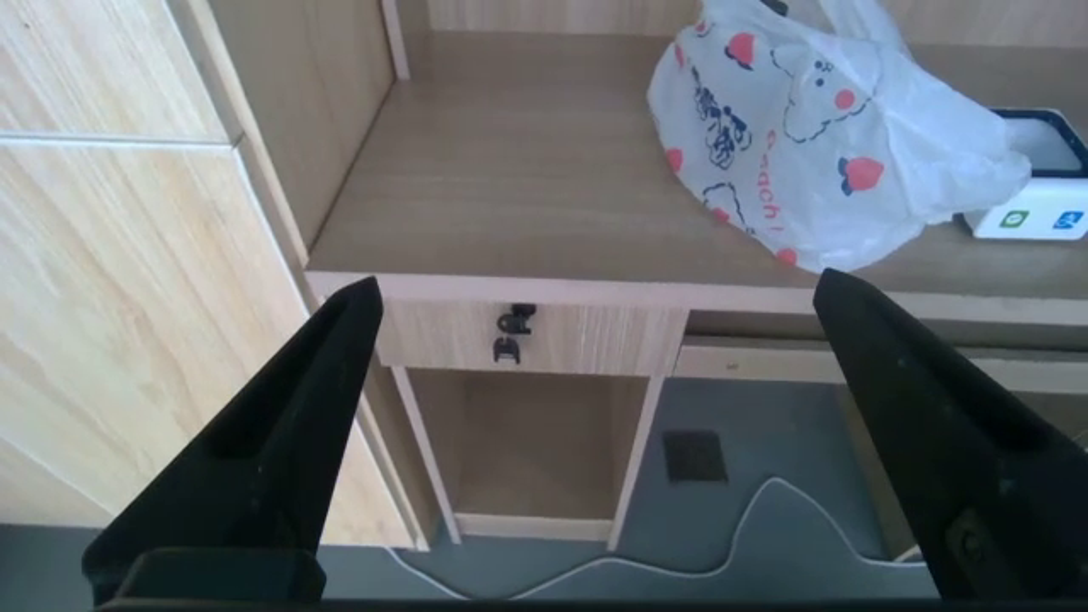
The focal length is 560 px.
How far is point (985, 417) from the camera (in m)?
0.09
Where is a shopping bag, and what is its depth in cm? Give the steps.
Location: (818, 119)
Edge pixels: (754, 237), (903, 42)
Span in pixels = √((903 - 754)² + (237 - 42)²) = 245 px
Actual span ≈ 16.1 cm
Distance = focal length · actual span / span in pixels = 560 · 16.1 / 245 = 36.8 cm
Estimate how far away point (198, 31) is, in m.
0.33
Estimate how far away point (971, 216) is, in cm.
49.1
